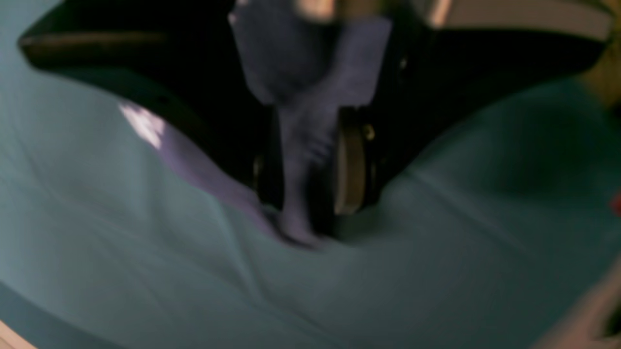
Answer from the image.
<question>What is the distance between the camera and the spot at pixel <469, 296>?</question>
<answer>34.6 centimetres</answer>
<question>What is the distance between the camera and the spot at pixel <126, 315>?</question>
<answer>31.8 centimetres</answer>
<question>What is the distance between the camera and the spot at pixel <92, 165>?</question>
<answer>25.0 centimetres</answer>
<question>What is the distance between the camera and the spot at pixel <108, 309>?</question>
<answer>31.3 centimetres</answer>
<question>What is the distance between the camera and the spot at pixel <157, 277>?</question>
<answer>30.1 centimetres</answer>
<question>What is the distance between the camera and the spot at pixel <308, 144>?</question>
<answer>25.4 centimetres</answer>
